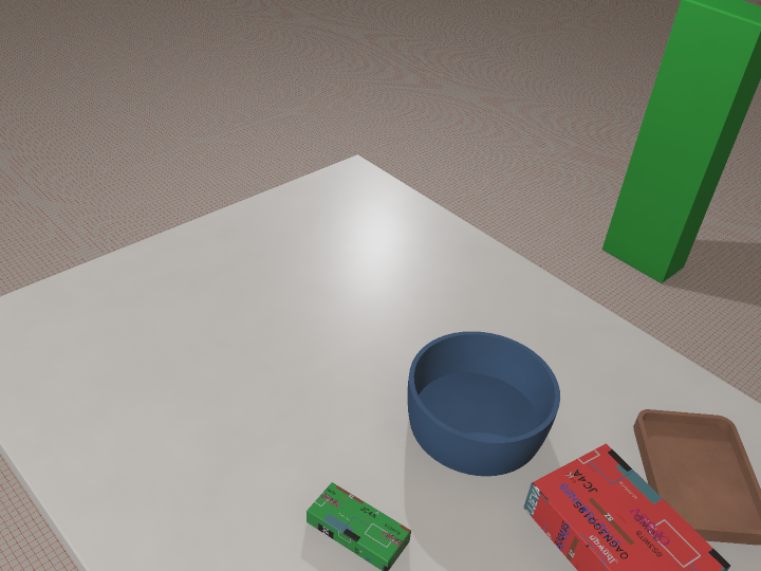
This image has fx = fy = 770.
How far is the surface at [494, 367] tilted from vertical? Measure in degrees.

9 degrees

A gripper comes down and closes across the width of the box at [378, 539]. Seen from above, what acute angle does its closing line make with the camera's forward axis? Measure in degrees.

33 degrees

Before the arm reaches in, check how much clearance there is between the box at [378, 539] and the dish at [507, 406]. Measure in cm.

8.2cm

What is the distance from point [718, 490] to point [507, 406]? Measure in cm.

20.3cm

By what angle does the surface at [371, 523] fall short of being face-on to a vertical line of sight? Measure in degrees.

0 degrees

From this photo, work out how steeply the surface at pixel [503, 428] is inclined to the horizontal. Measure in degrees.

0 degrees

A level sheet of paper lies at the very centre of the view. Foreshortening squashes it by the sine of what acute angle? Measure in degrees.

39 degrees

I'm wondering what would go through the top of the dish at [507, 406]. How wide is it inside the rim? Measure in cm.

13.2cm

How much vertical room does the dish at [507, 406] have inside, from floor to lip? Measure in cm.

4.9cm

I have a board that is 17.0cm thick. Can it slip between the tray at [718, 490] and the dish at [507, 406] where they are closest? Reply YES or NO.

NO

